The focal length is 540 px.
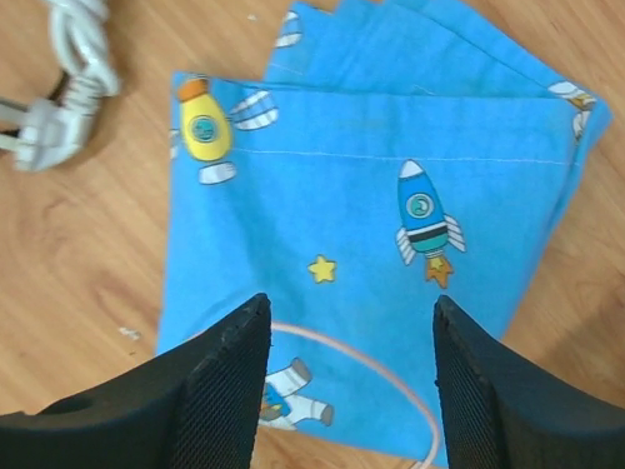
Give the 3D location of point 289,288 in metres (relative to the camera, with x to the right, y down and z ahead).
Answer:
(-0.009, 0.024, 0.241)

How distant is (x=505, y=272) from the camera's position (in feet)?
0.756

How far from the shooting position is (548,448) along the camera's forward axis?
0.151ft

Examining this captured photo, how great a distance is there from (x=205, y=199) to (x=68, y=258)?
8.5 cm

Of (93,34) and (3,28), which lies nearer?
(93,34)

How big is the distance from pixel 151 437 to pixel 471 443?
0.047 metres

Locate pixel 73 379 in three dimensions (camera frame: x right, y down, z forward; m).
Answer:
(-0.119, 0.073, 0.284)

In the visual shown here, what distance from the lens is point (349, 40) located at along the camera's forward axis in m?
0.240

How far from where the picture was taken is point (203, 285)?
243 mm

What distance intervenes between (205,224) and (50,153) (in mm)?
76

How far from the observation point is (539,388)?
0.261 ft

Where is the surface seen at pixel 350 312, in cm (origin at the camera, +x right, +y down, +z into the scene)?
(1.8, 3.5, 24.1)

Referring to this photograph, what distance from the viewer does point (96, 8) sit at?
0.780ft

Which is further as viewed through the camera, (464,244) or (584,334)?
(584,334)

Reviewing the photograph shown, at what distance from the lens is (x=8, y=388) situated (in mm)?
287

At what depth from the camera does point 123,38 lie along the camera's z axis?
0.259 meters

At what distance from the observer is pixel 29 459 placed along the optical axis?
0.050 metres

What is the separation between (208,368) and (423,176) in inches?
6.35

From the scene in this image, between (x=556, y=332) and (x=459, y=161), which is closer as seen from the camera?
(x=459, y=161)

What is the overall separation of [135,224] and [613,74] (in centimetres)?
23.8

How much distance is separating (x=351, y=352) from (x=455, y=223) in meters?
0.074
